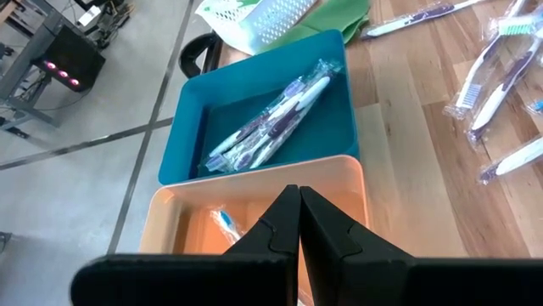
Taking depth into account, pixel x=114, y=180 and pixel x=365, y=139 are 2.23 m apart.
Along the camera's viewing axis, pixel x=114, y=168 is 2.19 m out.
A straight line from pixel x=114, y=168 to pixel x=108, y=76 would be 1.52 m long.
